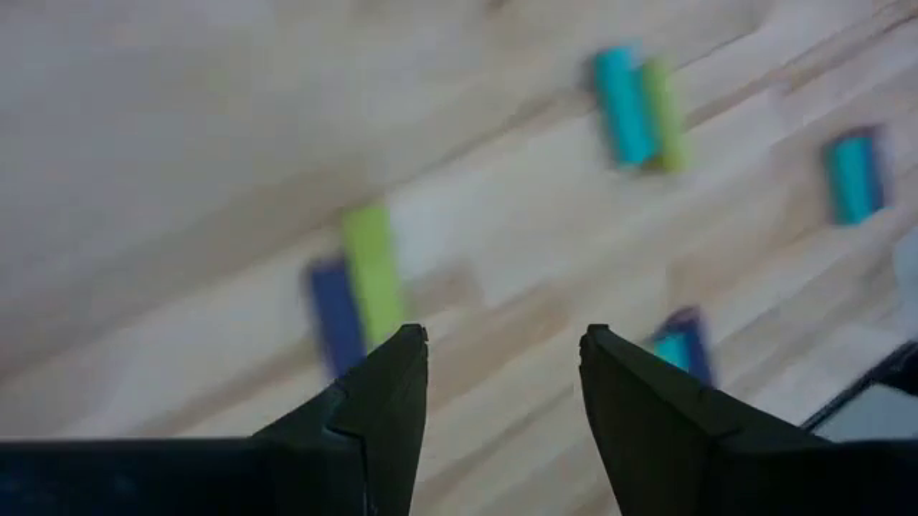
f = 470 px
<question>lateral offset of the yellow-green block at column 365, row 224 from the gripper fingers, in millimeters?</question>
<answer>65 mm left</answer>
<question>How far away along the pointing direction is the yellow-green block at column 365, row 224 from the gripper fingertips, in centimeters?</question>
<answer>15.3 cm</answer>
